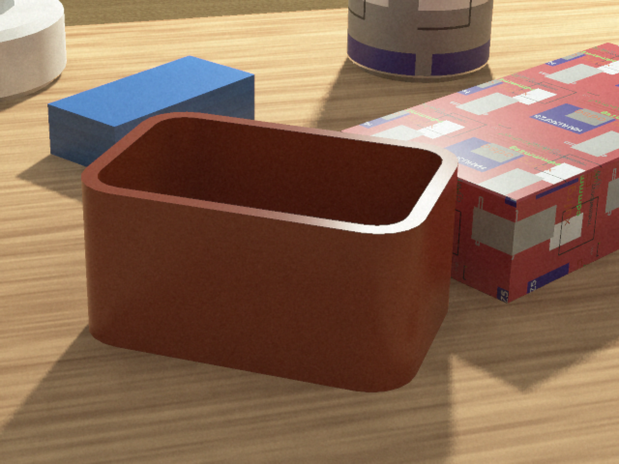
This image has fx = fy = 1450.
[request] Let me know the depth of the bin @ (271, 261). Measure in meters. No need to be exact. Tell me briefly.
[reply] It's roughly 0.45 meters from the lens.
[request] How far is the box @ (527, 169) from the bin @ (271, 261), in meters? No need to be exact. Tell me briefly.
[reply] Roughly 0.12 meters.
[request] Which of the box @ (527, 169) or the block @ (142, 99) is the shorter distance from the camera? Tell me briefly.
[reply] The box.
